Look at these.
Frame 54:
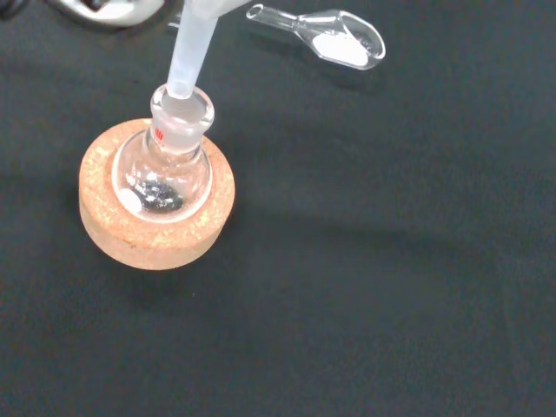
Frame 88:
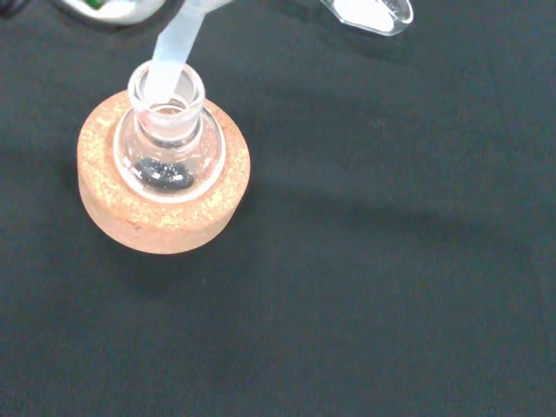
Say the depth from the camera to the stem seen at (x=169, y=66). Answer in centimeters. 20.2 cm.
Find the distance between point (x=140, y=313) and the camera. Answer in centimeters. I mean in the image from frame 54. 27.1 cm.
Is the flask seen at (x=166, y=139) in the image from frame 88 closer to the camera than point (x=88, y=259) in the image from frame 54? Yes.
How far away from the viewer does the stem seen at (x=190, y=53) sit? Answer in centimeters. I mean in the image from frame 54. 20.4 cm.
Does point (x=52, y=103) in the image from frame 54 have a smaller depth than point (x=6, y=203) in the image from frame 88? No.
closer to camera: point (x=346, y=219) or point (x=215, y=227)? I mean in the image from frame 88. Point (x=215, y=227).
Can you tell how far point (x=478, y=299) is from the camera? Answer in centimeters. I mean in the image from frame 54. 34.4 cm.
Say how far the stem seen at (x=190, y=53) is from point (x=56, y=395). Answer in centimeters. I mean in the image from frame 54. 16.4 cm.
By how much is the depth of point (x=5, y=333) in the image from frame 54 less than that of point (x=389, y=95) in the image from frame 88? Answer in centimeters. 10.2 cm.
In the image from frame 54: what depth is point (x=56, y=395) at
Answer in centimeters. 24.3 cm.
